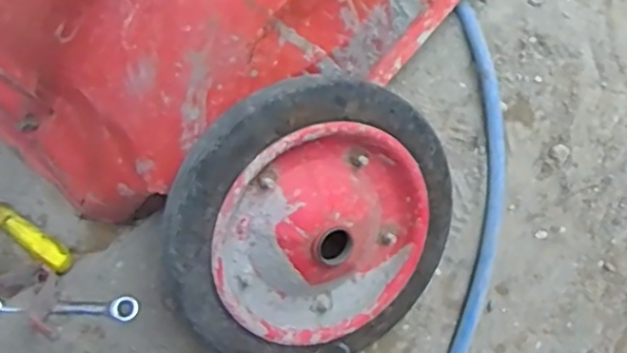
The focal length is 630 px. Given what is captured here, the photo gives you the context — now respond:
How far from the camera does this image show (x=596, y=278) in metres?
0.75

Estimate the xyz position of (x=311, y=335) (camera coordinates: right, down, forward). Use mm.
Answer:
(-2, 158, 631)

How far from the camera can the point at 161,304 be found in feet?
2.23

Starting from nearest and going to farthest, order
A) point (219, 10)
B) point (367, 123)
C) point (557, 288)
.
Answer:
point (219, 10)
point (367, 123)
point (557, 288)

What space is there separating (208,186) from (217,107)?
0.08 meters

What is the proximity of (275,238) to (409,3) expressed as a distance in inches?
11.24

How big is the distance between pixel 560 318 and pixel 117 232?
0.51 meters

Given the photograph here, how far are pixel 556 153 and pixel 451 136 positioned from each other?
0.13 metres

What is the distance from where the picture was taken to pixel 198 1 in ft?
1.71

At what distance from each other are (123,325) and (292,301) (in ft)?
0.62

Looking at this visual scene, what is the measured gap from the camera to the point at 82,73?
0.58m

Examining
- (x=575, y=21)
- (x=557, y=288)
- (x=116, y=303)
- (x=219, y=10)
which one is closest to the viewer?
(x=219, y=10)

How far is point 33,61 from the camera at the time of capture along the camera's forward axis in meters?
0.61

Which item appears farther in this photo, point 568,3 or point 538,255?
point 568,3

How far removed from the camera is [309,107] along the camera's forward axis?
1.819 feet

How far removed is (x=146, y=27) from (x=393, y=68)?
28.9 cm

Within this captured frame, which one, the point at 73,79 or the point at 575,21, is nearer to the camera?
the point at 73,79

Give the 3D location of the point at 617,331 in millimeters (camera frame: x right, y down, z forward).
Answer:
(347, 177, 742)

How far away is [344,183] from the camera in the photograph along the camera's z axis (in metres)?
0.60

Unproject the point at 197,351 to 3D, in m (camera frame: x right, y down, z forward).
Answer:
(-0.125, 0.188, 0.675)

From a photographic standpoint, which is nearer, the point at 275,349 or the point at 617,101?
the point at 275,349

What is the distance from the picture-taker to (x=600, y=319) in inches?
29.23

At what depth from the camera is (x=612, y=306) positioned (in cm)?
74.8
